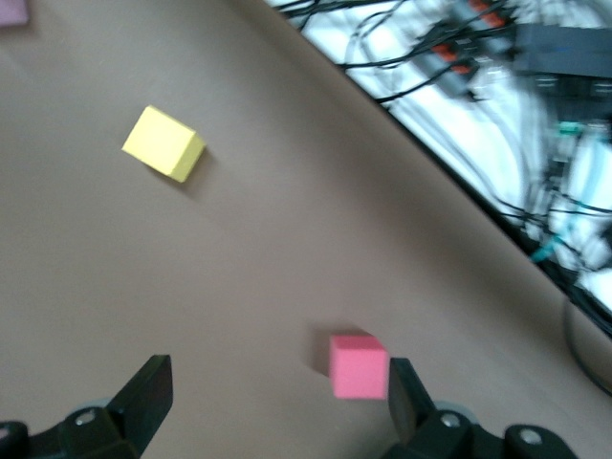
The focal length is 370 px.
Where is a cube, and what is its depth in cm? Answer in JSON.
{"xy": [160, 141], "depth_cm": 43.5}
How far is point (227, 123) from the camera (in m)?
0.50
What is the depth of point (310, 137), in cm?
50.5
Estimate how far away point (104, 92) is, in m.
0.49
